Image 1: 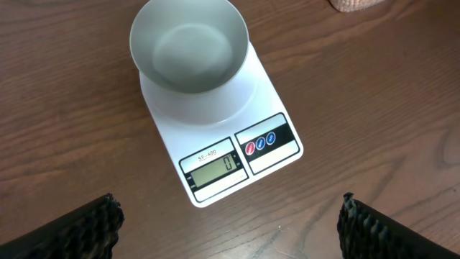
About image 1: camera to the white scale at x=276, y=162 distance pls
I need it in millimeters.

Around 288 mm

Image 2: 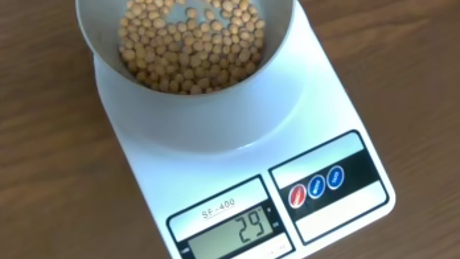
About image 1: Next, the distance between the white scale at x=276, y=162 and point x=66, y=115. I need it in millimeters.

Around 273 mm

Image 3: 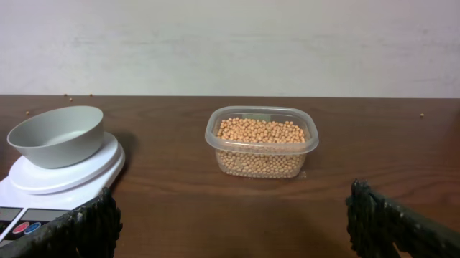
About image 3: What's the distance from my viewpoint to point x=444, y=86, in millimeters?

Around 574 mm

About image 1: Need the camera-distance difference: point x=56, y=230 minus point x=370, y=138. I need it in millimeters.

Around -255 mm

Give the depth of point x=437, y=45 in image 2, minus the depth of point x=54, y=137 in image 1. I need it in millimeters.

44 mm

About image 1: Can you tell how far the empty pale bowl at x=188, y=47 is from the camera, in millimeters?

Around 279 mm

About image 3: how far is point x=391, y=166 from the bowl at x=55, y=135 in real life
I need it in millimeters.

Around 549 mm

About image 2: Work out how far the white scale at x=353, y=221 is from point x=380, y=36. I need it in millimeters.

Around 148 mm

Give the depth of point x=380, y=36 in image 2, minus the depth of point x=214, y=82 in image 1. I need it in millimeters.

69 mm

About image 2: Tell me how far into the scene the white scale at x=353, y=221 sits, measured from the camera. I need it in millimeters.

Around 280 mm

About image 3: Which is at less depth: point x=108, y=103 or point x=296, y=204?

Point x=296, y=204

